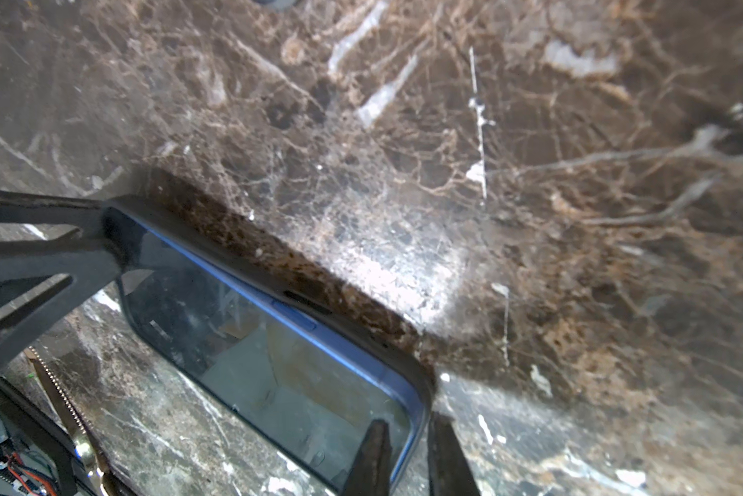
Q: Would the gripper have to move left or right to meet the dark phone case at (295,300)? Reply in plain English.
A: Relative to the end effector, the dark phone case at (295,300) falls on the left.
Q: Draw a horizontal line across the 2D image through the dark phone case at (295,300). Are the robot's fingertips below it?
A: Yes.
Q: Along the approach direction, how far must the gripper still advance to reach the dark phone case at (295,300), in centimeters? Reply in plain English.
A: The axial distance from the jaws to the dark phone case at (295,300) is 3.4 centimeters.
